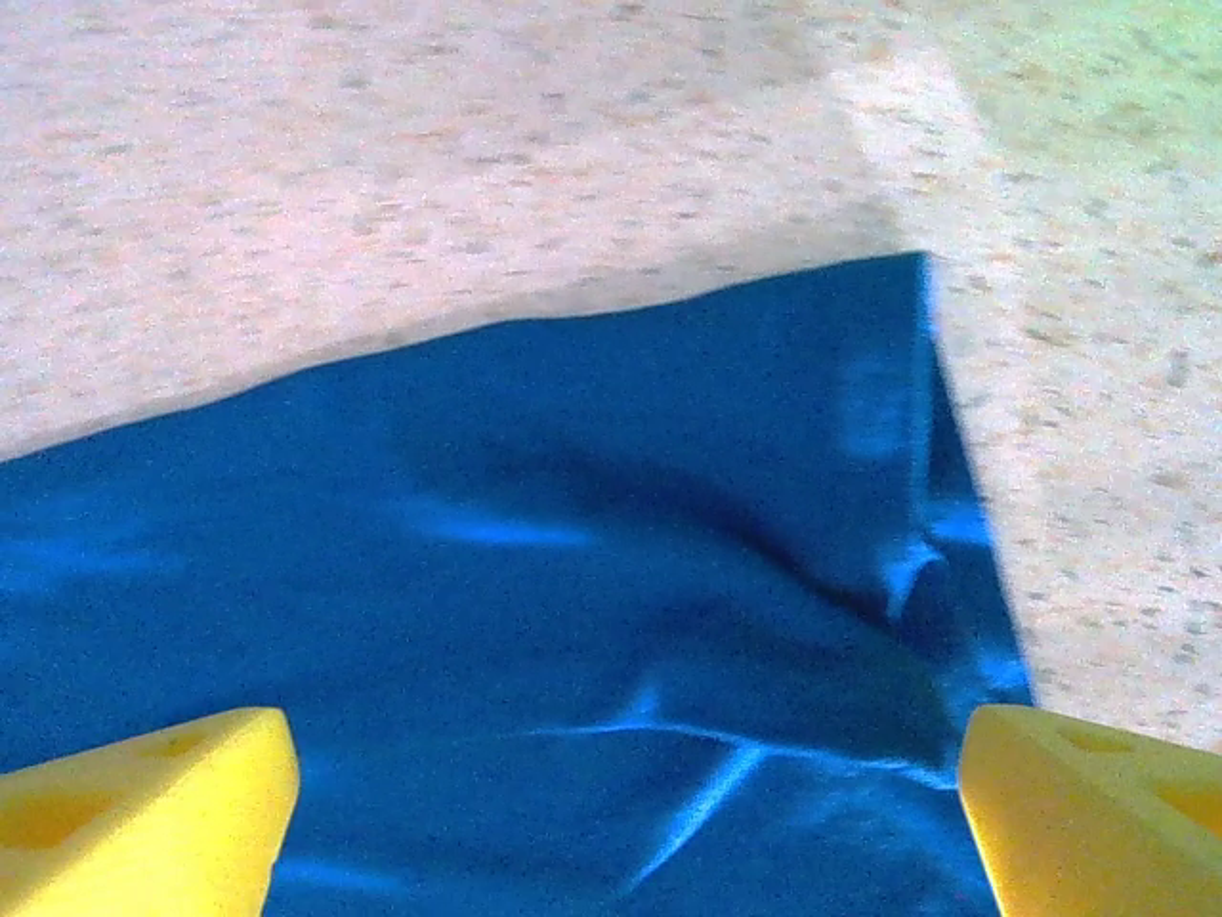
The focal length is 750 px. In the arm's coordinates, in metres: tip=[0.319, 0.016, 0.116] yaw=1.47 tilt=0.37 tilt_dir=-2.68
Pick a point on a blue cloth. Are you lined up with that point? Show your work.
Blue cloth: at (617, 606)
Where the gripper would land: (700, 551)
Offset right in the picture: about -0.021 m
Offset up in the picture: about -0.017 m
Picture right, in the arm's axes = (cos(yaw), sin(yaw)) = (cos(1.47), sin(1.47)) = (0.101, 0.995)
Picture up, in the arm's axes = (-sin(yaw), cos(yaw)) = (-0.995, 0.101)
Move = offset right * picture right + offset up * picture up = -0.021 * (0.101, 0.995) + (-0.017) * (-0.995, 0.101) = (0.015, -0.023) m
New position = tip + move = (0.319, 0.016) + (0.015, -0.023) = (0.334, -0.007) m
Distance to move = sqrt(0.015^2 + (-0.023)^2) = 0.027 m
Lined up (within 0.02 m)? 0.027 >= 0.02, so no
